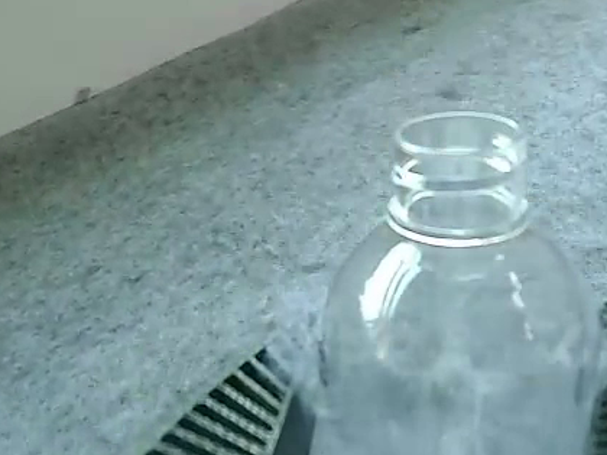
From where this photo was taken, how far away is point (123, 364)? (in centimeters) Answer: 28.5 centimeters.
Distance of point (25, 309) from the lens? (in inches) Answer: 12.6 inches.
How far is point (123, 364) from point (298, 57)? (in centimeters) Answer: 28.1 centimeters.
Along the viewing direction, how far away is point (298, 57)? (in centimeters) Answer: 48.5 centimeters.
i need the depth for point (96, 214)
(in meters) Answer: 0.372 meters.
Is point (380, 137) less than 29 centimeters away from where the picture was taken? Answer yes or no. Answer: No.
